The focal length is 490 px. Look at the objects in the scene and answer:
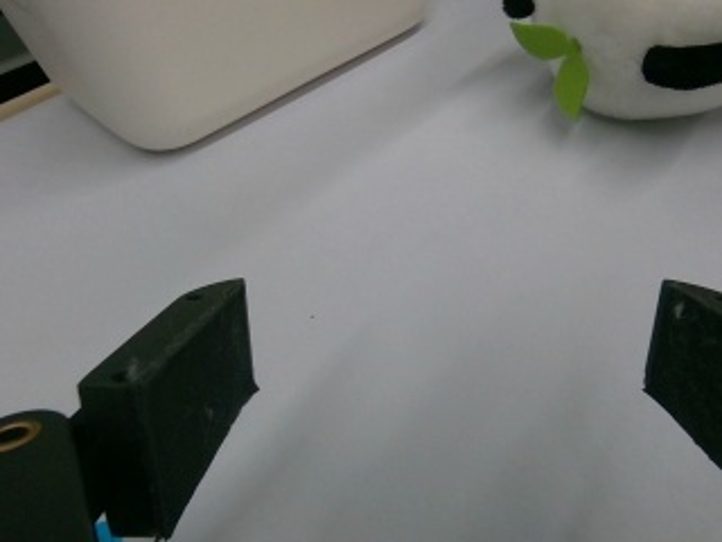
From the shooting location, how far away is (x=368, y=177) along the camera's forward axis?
254 mm

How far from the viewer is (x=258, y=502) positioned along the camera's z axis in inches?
6.00

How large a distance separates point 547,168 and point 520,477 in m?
0.154

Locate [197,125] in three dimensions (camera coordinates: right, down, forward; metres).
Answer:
(-0.091, -0.082, 0.284)

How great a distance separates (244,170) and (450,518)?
0.206m

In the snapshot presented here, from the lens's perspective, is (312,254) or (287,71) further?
(287,71)

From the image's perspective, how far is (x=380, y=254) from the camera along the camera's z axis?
0.215 m

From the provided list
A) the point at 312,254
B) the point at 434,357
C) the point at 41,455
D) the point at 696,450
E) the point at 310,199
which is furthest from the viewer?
the point at 310,199

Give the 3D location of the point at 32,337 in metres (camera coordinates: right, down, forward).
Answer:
(-0.135, 0.028, 0.215)

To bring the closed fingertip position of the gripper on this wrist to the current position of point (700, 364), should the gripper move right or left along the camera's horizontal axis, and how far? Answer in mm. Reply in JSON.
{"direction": "right", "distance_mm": 40}

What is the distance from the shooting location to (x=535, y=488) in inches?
5.43

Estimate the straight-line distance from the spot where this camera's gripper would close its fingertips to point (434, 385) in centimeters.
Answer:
6.5

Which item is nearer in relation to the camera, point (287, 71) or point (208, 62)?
point (208, 62)

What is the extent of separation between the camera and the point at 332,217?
236 millimetres

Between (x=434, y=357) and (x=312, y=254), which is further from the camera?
(x=312, y=254)

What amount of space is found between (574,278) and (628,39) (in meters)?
0.111

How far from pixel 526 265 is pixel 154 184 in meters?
0.204

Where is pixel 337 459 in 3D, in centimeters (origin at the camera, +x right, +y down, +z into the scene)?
(-0.7, 6.0, 15.7)

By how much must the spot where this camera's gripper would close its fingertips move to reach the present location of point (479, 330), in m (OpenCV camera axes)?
(0.024, 0.015, 0.068)

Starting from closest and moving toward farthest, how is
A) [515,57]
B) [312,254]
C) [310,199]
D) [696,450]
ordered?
[696,450]
[312,254]
[310,199]
[515,57]

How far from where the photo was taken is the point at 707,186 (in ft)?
0.686

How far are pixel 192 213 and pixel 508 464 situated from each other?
19.2cm

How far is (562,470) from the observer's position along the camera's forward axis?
140mm

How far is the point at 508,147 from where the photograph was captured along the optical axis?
25.3cm

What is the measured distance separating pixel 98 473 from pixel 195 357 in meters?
0.020

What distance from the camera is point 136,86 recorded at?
0.258 m

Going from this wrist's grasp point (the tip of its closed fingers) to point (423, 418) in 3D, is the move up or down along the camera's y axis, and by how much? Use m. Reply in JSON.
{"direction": "down", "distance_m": 0.041}
